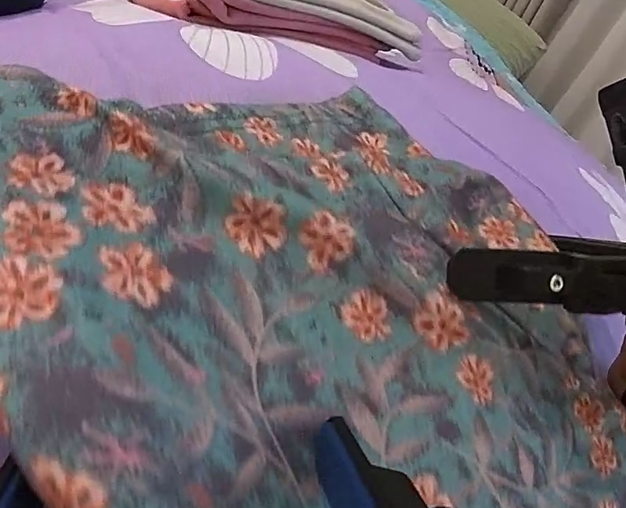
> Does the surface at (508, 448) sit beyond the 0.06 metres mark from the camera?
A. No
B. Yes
B.
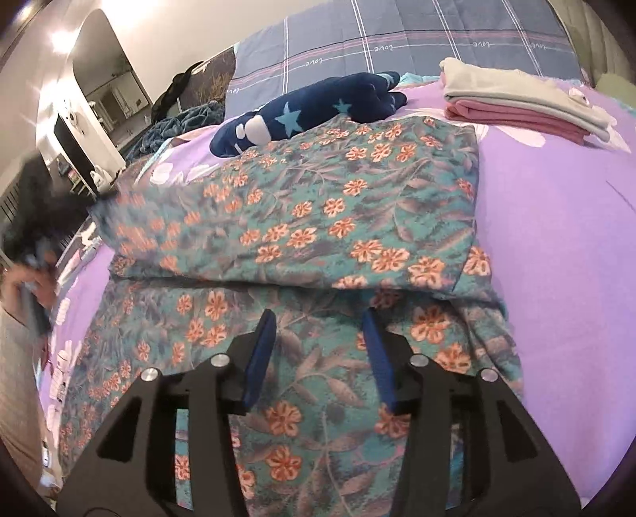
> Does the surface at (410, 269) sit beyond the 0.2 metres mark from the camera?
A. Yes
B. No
B.
